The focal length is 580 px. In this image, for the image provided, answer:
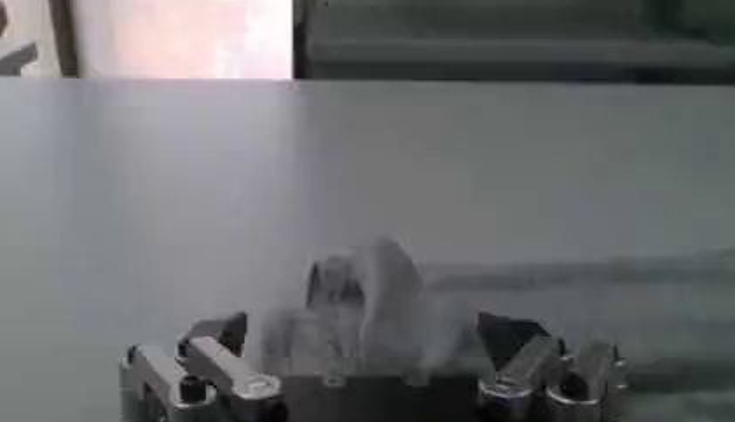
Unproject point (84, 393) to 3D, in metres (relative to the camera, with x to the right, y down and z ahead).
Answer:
(-0.104, 0.067, 0.206)

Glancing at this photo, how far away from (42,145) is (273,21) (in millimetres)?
1335

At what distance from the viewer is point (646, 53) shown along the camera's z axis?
46.90 inches

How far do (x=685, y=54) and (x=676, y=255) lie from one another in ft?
3.498

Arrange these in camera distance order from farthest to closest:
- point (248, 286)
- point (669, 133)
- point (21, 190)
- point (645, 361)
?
1. point (669, 133)
2. point (21, 190)
3. point (248, 286)
4. point (645, 361)

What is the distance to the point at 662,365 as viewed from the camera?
24.1cm

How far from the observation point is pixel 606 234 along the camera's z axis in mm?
339

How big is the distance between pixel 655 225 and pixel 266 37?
1492mm

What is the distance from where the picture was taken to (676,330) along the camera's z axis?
0.863 ft

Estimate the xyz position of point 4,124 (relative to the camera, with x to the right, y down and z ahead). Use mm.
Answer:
(-298, -70, 448)

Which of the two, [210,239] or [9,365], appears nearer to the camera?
[9,365]

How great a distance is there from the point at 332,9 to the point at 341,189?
1138mm

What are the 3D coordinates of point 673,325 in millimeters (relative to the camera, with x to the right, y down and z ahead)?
(135, 50, 266)

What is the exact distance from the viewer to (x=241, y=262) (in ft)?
0.952

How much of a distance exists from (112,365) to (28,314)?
2.20 inches

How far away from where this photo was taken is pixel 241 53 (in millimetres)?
1689

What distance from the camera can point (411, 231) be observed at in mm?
330

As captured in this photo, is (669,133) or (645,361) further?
(669,133)

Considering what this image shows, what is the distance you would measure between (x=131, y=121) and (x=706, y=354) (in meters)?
0.427

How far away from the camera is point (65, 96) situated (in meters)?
0.521

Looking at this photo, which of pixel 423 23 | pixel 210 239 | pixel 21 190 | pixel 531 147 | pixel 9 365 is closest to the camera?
pixel 9 365

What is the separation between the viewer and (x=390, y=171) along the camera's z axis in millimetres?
403

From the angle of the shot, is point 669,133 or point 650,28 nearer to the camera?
point 669,133
